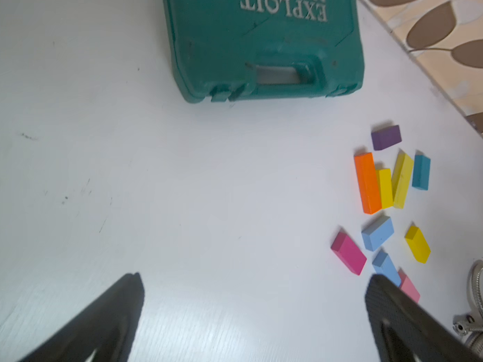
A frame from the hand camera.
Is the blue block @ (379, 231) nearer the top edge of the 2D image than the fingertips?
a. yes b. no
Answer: a. yes
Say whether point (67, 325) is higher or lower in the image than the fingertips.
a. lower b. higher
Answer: a. lower
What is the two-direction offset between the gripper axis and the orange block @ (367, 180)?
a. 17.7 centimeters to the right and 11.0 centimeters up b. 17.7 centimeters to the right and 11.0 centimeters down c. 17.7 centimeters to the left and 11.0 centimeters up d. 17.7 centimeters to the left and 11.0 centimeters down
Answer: b. 17.7 centimeters to the right and 11.0 centimeters down
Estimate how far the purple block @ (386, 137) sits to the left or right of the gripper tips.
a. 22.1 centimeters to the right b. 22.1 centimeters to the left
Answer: a. 22.1 centimeters to the right
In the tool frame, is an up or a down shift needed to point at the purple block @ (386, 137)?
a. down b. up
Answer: a. down
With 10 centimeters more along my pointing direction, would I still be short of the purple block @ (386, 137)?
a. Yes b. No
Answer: a. Yes
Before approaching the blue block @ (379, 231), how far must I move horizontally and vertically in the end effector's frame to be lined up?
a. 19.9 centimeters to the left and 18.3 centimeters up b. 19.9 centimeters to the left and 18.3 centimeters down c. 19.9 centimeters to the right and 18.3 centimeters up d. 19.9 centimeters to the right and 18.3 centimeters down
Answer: d. 19.9 centimeters to the right and 18.3 centimeters down
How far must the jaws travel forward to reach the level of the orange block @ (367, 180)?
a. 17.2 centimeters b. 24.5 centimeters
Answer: b. 24.5 centimeters
